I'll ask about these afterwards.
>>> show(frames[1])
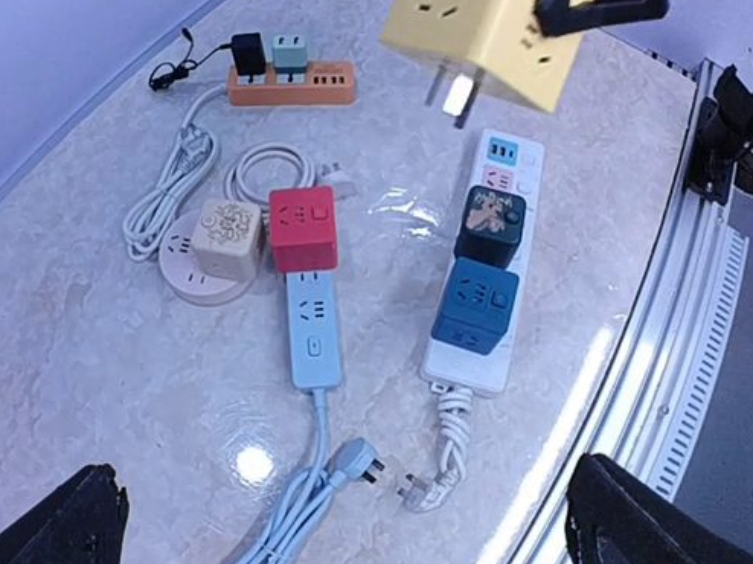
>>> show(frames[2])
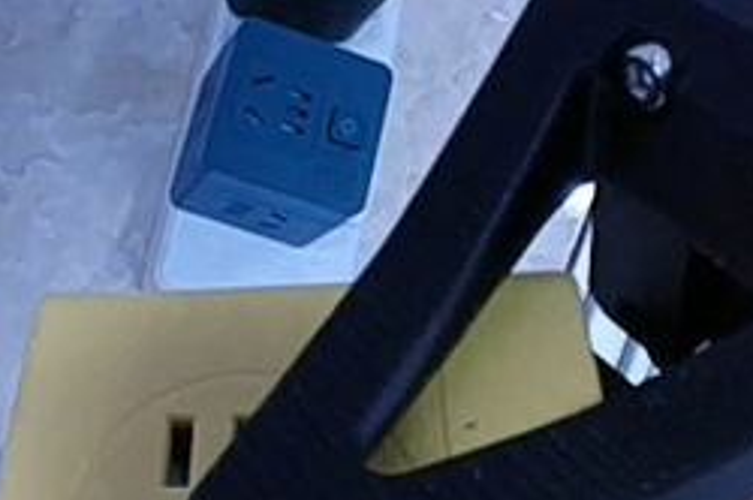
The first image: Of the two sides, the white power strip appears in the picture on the right.
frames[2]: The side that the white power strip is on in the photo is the left.
